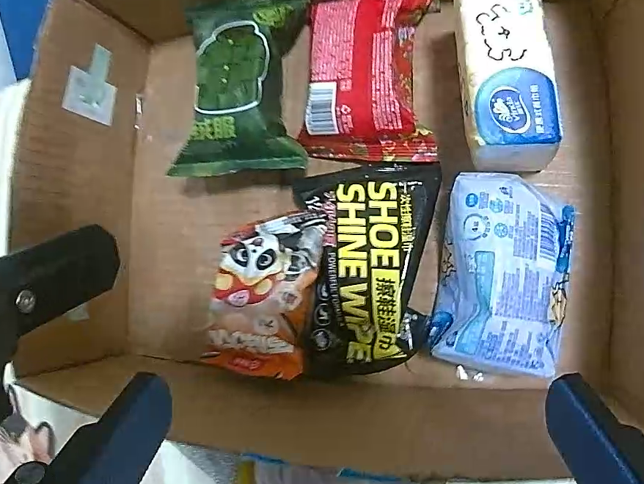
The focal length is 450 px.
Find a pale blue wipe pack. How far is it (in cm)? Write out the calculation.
Location: (499, 277)
Edges: (488, 373), (521, 178)
Span in the image = √((521 - 488)² + (373 - 178)²) = 198 px
Actual span ≈ 9.4 cm
Distance from the camera = focal length · actual span / span in the image = 450 · 9.4 / 198 = 21.4 cm
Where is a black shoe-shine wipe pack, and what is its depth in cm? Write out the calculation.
Location: (371, 269)
Edges: (366, 166), (378, 372)
Span in the image = √((378 - 366)² + (372 - 166)²) = 206 px
Actual span ≈ 11.2 cm
Distance from the camera = focal length · actual span / span in the image = 450 · 11.2 / 206 = 24.5 cm
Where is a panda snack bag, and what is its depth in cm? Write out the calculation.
Location: (261, 295)
Edges: (251, 374), (275, 217)
Span in the image = √((275 - 251)² + (374 - 217)²) = 159 px
Actual span ≈ 8.3 cm
Distance from the camera = focal length · actual span / span in the image = 450 · 8.3 / 159 = 23.5 cm
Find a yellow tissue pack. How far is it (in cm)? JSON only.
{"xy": [507, 64], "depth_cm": 18.1}
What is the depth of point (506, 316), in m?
0.195
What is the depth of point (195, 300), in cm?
28.5
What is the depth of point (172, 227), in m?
0.292
